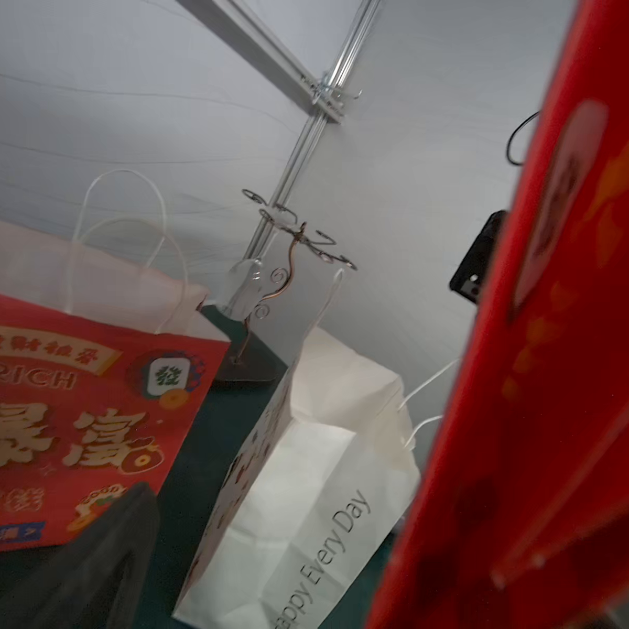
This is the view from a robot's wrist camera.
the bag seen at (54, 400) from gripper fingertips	29.7cm
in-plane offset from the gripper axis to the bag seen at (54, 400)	22.0cm left, 11.2cm down
